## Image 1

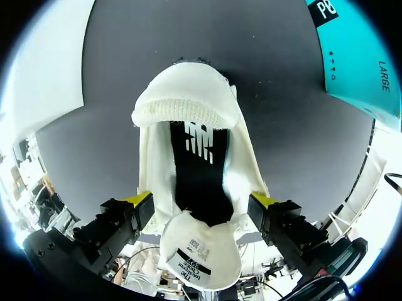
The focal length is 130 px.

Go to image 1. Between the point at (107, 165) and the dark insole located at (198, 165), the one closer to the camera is the dark insole located at (198, 165).
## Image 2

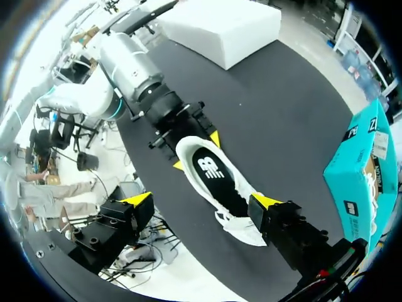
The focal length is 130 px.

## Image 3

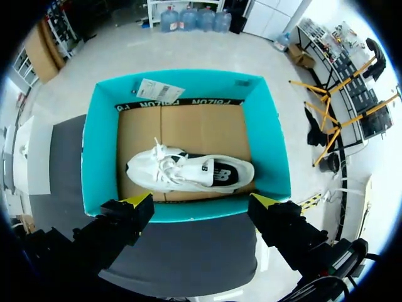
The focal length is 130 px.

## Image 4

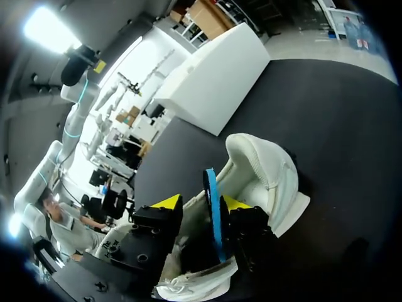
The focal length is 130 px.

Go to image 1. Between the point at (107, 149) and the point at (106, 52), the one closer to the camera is the point at (106, 52).
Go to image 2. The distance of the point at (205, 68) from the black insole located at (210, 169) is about 12.4 inches.
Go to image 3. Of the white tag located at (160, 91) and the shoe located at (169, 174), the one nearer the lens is the shoe.
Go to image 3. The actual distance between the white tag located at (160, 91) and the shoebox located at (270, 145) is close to 11.6 inches.
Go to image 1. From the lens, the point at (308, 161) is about 7.3 inches away.
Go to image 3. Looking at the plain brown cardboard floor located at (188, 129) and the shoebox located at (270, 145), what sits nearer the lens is the shoebox.
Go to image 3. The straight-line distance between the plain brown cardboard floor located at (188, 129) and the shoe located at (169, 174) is 6.3 inches.
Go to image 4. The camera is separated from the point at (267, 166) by 3.3 inches.
